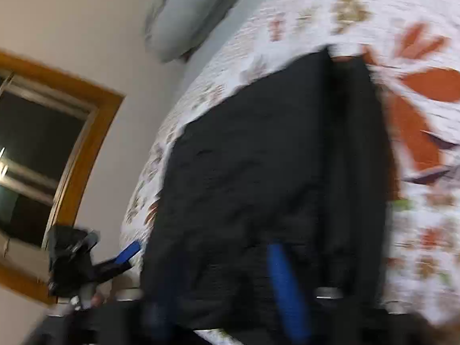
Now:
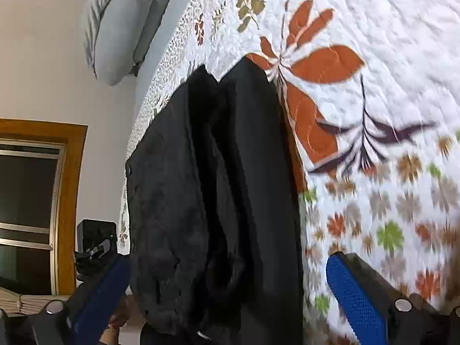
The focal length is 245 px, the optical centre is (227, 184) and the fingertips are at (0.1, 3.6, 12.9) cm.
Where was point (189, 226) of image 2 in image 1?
[293, 205]
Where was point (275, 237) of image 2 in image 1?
[372, 239]
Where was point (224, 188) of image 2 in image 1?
[341, 173]
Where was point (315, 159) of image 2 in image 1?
[416, 169]
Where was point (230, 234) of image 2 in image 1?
[340, 224]
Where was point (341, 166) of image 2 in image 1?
[442, 180]
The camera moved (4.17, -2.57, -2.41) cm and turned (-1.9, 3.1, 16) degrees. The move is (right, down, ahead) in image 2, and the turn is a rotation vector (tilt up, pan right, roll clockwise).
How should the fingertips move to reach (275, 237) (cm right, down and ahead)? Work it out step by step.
In image 1: (372, 239)
Lens distortion: too large to triangulate
Estimated depth ≈ 13.4 cm
Right of the camera = (x - centre x) * depth / focal length = (275 - 227) * 13.4 / 245 = 2.6 cm
Down from the camera = (y - centre y) * depth / focal length = (237 - 184) * 13.4 / 245 = 2.9 cm
From the fingertips = (right, down, depth) - fingertips = (2.6, 2.9, 13.4) - (0.1, 3.6, 12.9) = (2.5, -0.7, 0.5) cm
If I closed now, would that point be between the fingertips? maybe
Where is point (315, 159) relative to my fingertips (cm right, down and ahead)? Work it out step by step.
In image 1: (416, 169)
Lens distortion: too large to triangulate
Estimated depth ≈ 13.5 cm
Right of the camera ≈ 5.1 cm
Down from the camera ≈ -1.4 cm
From the fingertips = (right, down, depth) - fingertips = (5.1, -1.4, 13.5) - (0.1, 3.6, 12.9) = (5.0, -5.0, 0.6) cm
If I closed now, would that point be between the fingertips? no
